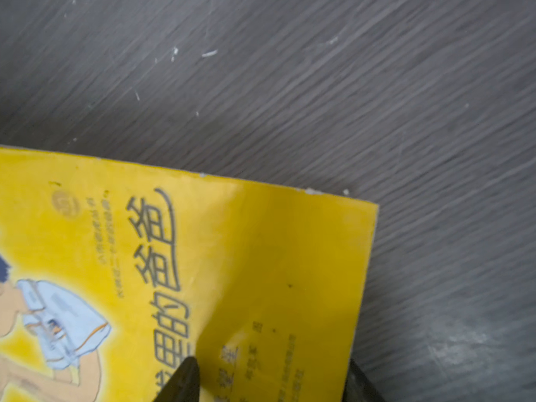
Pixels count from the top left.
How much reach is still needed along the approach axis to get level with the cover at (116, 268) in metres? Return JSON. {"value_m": 0.018}
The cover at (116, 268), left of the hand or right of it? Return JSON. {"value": "left"}
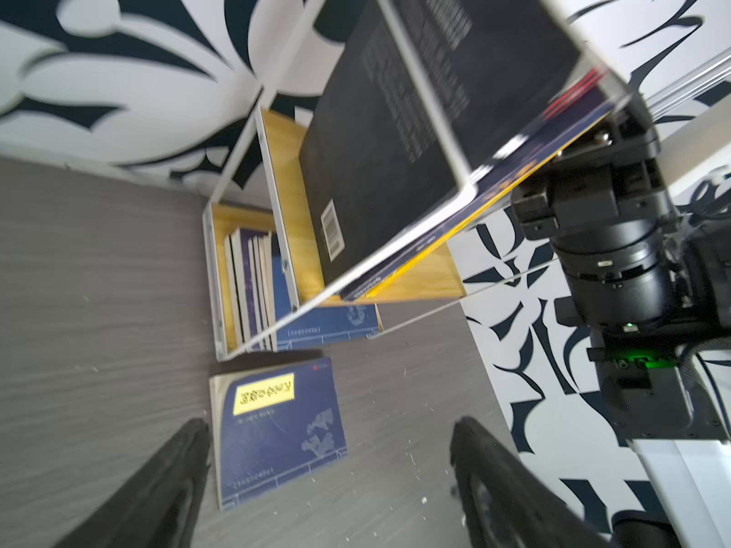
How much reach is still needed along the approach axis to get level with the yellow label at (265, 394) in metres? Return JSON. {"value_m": 0.216}
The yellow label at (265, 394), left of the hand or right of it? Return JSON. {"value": "left"}
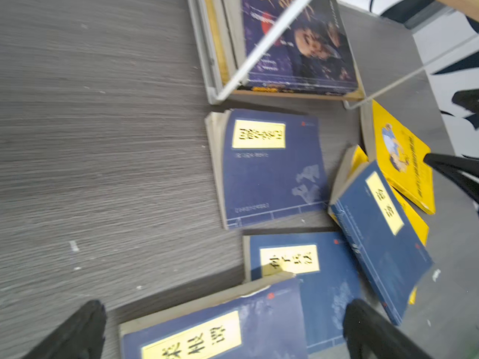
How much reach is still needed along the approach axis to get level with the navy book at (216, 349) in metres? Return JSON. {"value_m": 0.079}
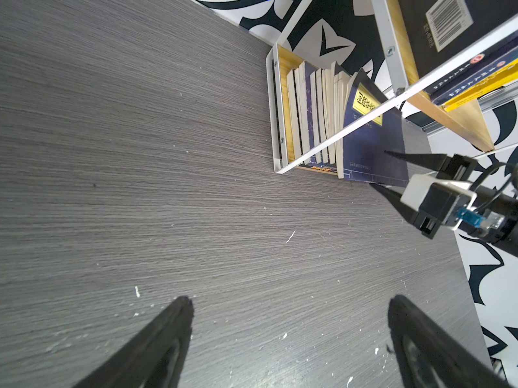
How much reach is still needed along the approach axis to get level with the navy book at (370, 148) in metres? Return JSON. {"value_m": 0.253}
